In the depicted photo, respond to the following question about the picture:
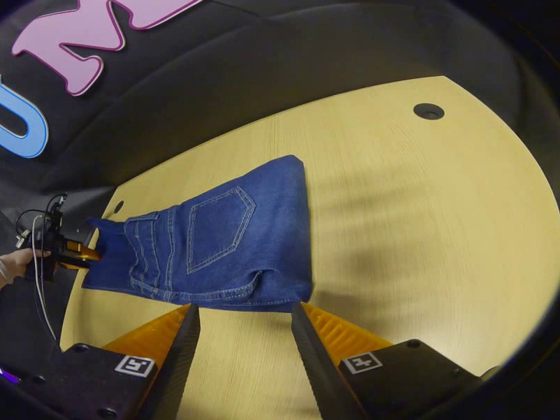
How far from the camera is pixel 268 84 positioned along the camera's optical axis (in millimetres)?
390

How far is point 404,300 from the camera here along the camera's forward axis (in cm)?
17.7

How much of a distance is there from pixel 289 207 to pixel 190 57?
0.353 m

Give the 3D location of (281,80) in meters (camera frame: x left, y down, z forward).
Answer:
(-0.015, -0.292, 0.382)

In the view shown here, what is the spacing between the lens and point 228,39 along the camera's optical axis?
27.5cm

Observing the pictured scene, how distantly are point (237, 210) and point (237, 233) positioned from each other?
1.45 inches

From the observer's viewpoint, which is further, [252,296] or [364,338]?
[252,296]

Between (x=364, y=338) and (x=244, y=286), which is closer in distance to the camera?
(x=364, y=338)

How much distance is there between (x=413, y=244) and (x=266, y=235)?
0.160 meters

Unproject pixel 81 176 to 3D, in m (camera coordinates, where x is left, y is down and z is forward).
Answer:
(0.655, -0.130, 0.523)

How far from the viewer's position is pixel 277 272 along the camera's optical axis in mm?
210

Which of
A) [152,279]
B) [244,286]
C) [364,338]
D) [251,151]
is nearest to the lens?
[364,338]

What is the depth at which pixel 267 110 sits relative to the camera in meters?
0.458

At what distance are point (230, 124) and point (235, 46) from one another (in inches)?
8.69

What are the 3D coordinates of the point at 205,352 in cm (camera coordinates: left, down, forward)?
(8.5, 20.7, 21.9)

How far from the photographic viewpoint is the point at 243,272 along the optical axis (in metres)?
0.217

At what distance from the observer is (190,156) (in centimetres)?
53.1

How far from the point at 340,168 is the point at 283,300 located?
208mm

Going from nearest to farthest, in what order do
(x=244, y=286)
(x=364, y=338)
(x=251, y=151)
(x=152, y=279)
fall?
(x=364, y=338)
(x=244, y=286)
(x=152, y=279)
(x=251, y=151)

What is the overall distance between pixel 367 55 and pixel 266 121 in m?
0.285

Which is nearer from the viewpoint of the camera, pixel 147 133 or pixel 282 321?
pixel 282 321

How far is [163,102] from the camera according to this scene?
0.379 metres

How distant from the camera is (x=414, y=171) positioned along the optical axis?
0.247 m
